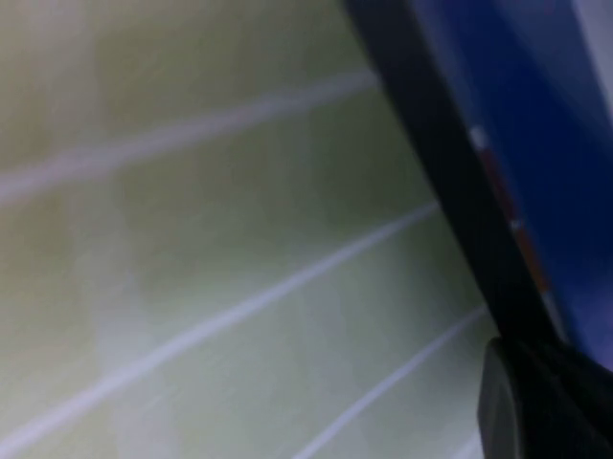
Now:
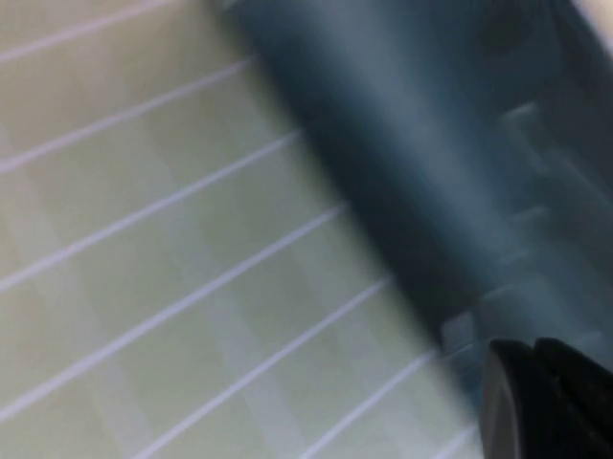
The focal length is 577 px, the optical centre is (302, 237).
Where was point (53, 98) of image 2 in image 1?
out of view
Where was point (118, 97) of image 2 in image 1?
out of view
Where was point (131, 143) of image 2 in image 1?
out of view
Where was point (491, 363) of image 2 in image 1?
on the gripper
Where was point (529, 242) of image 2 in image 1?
out of view
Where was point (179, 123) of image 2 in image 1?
out of view
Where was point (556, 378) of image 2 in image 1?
on the gripper
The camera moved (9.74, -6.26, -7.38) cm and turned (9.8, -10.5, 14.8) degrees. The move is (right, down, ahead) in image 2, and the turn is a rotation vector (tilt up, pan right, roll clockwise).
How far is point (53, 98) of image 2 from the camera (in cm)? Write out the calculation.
Match in image 1: out of view, so can't triangulate
Depth by eye ≈ 28.7 cm
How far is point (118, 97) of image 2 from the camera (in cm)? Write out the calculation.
Match in image 1: out of view, so can't triangulate
Depth by eye ≈ 30.0 cm
